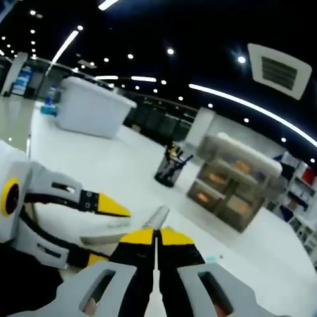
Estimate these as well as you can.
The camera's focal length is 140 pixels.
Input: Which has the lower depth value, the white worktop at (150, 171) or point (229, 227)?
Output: I'd say point (229, 227).
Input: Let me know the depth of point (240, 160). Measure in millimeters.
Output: That's 267 mm.
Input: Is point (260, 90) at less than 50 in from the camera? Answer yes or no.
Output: no
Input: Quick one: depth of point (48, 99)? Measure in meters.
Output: It's 0.817 m away.
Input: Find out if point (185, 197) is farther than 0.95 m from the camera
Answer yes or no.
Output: no
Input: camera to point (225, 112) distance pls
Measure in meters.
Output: It's about 4.789 m away.
